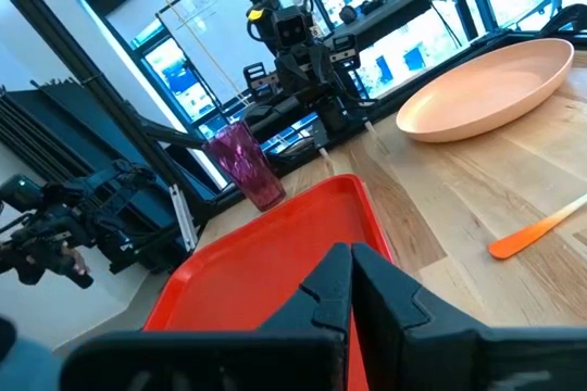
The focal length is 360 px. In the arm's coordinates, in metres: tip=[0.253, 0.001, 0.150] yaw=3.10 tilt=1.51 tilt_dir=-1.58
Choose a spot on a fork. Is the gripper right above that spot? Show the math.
Fork: pixel (507, 246)
Going straight down, the gripper lands: below the picture
Error right in the picture: about 0.078 m
Error up in the picture: about 0.161 m
Picture right, in the arm's axes = (cos(yaw), sin(yaw)) = (cos(3.10), sin(3.10)) = (-0.999, 0.042)
Picture up, in the arm's axes = (-sin(yaw), cos(yaw)) = (-0.042, -0.999)
Move = error right * picture right + error up * picture up = 0.078 * (-0.999, 0.042) + 0.161 * (-0.042, -0.999) = (-0.085, -0.158) m
New position = tip + move = (0.253, 0.001) + (-0.085, -0.158) = (0.168, -0.157) m
Length of the move = sqrt((-0.085)^2 + (-0.158)^2) = 0.179 m
Lined up (within 0.02 m)? 0.179 >= 0.02, so no
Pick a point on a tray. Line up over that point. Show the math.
Tray: pixel (234, 282)
Going straight down, the gripper lands: below the picture
Error right in the picture: about -0.242 m
Error up in the picture: about 0.314 m
Picture right, in the arm's axes = (cos(yaw), sin(yaw)) = (cos(3.10), sin(3.10)) = (-0.999, 0.042)
Picture up, in the arm's axes = (-sin(yaw), cos(yaw)) = (-0.042, -0.999)
Move = error right * picture right + error up * picture up = -0.242 * (-0.999, 0.042) + 0.314 * (-0.042, -0.999) = (0.229, -0.324) m
New position = tip + move = (0.253, 0.001) + (0.229, -0.324) = (0.482, -0.323) m
Length of the move = sqrt(0.229^2 + (-0.324)^2) = 0.397 m
Lined up before the move (within 0.02 m)? 0.397 >= 0.02, so no
